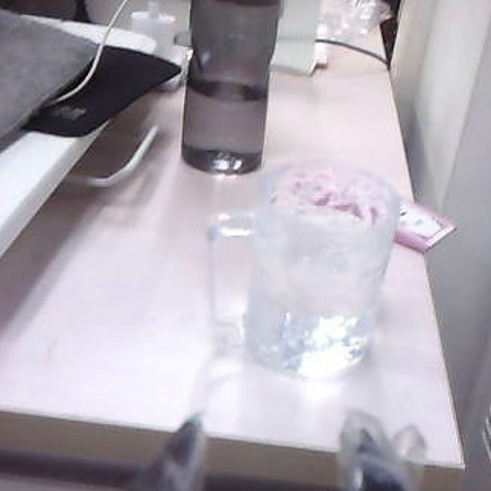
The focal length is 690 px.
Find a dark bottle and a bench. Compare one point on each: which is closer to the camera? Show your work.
Dark bottle: at (231, 53), depth ≈ 54.1 cm
Bench: at (116, 327), depth ≈ 38.7 cm
Comparison: 38.7 < 54.1
Answer: bench
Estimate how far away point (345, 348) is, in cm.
38.0
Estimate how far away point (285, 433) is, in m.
0.337
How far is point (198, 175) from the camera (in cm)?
57.0
